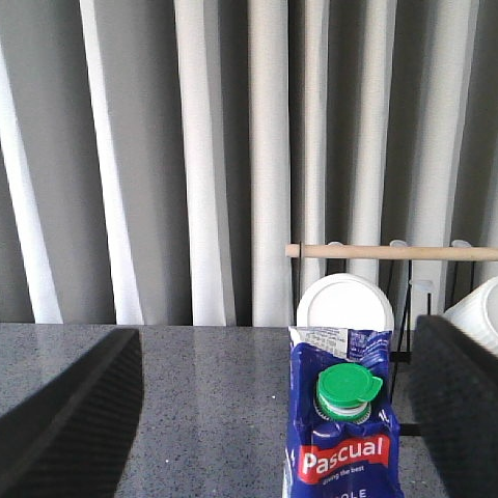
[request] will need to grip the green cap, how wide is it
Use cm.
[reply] 3.1 centimetres
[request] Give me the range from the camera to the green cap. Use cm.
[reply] 27.8 centimetres
